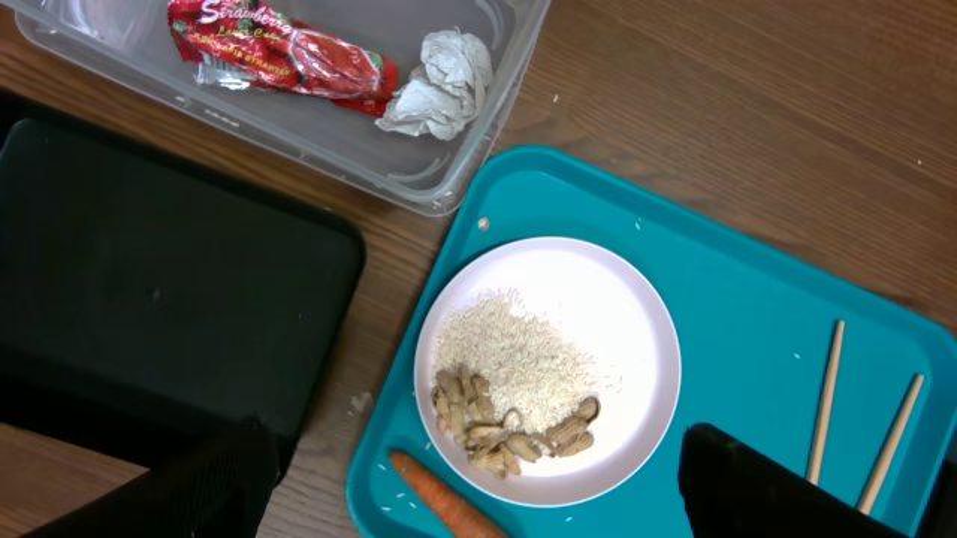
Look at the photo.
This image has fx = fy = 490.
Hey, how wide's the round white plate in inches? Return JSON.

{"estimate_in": 7.3}

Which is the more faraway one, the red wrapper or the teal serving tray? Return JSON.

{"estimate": "teal serving tray"}

